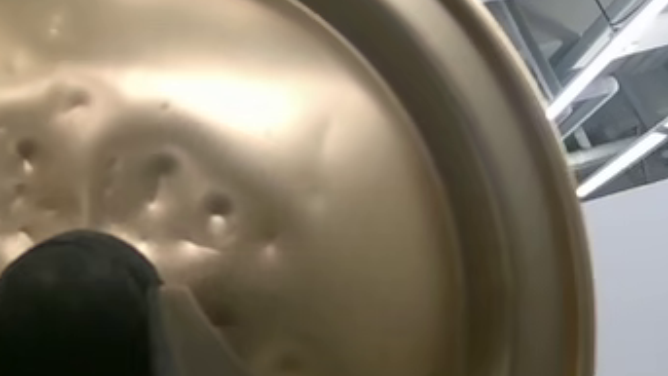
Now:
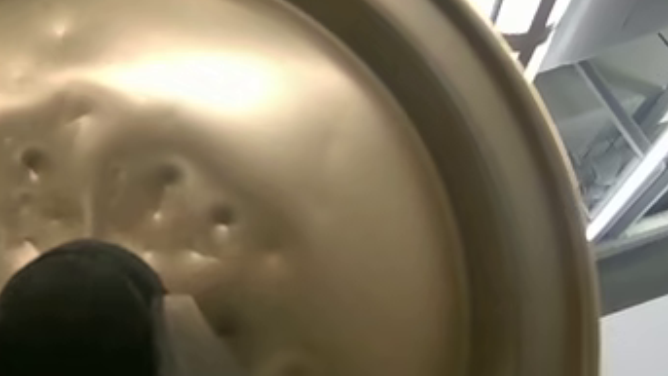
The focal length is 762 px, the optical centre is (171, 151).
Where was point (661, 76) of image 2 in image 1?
[580, 22]
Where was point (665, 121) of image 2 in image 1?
[577, 67]
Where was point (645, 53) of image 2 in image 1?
out of view
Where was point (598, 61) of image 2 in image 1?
[524, 0]
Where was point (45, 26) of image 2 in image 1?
moved
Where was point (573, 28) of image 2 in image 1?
out of view
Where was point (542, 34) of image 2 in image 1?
out of view
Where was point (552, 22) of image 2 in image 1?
out of view
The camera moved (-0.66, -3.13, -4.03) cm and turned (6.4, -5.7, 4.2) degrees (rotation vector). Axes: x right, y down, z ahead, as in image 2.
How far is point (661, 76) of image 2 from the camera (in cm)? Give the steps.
Match in image 1: (580, 22)
Lens distortion: small
With the camera's turn undone = (580, 22) rotated by (-6.4, 5.7, -4.2) degrees = (668, 70)
Shift in x = 668 - 661 = 7 px, too small to triangulate
Depth by eye ≈ 359.9 cm
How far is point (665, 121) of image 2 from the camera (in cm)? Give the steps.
Match in image 1: (577, 67)
Lens distortion: small
With the camera's turn undone = (577, 67) rotated by (-6.4, 5.7, -4.2) degrees = (671, 116)
Shift in x = 671 - 665 = 6 px, too small to triangulate
Depth by eye ≈ 362.4 cm
